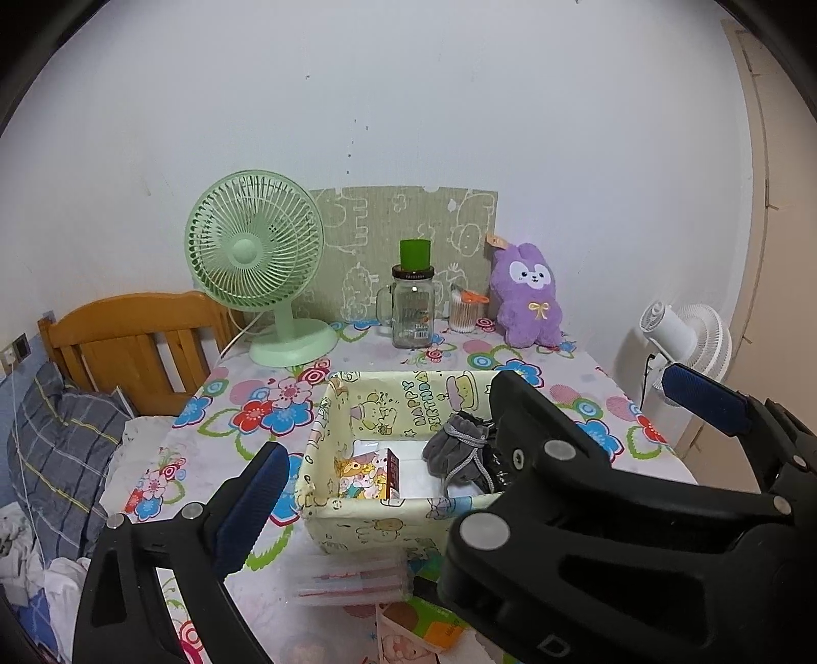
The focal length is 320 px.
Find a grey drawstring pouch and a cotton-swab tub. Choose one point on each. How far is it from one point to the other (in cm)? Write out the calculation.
Grey drawstring pouch: at (457, 445), depth ≈ 27.0 cm
Cotton-swab tub: at (467, 314), depth ≈ 60.5 cm
Difference across the image ≈ 17.5 cm
Depth difference = 60.5 − 27.0 = 33.5 cm
Straight-line distance = √(difference across the image² + depth difference²) = √(17.5² + 33.5²) = 37.8 cm
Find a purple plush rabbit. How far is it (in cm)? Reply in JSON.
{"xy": [529, 297], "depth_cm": 55.3}
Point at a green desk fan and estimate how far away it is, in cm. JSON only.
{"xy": [256, 256], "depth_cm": 37.1}
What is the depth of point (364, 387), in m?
0.311
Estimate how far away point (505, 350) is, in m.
0.560
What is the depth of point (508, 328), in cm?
57.6
